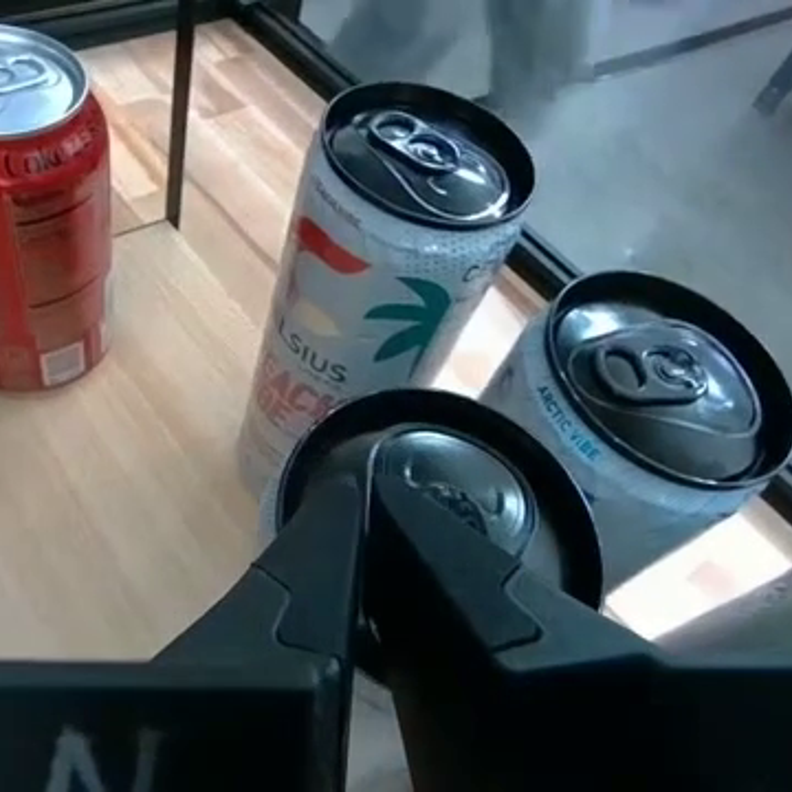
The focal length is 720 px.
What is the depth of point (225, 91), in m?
0.508
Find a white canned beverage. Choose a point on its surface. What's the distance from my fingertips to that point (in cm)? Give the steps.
Where the fingertips would meet: at (378, 512), depth ≈ 10.9 cm
White canned beverage: at (416, 168), depth ≈ 16.9 cm
Ahead = object depth - fingertip depth = 16.9 - 10.9 = 6.0 cm
Right of the fingertips ≈ 1.5 cm
Down from the fingertips ≈ -7.1 cm
Distance = √(ahead² + right² + down²) = √(6.0² + 1.5² + (-7.1)²) = 9.4 cm
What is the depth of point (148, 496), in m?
0.274
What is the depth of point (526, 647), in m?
0.059
